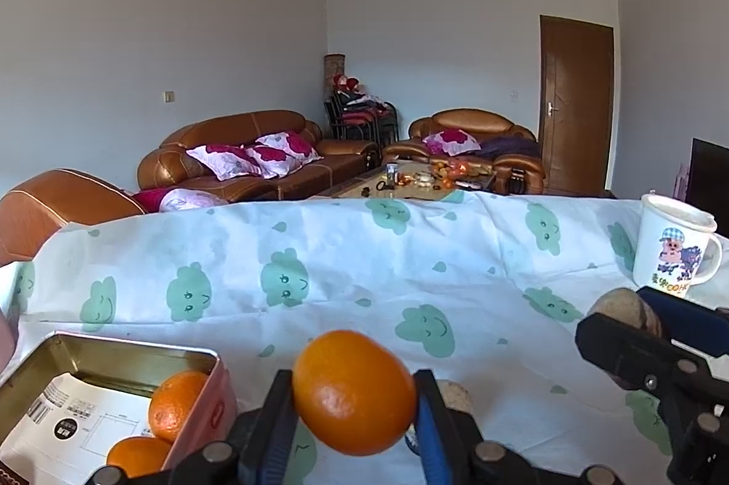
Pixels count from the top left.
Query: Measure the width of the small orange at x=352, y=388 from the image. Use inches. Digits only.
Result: 1.5
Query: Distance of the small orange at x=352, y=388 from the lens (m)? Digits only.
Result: 0.100
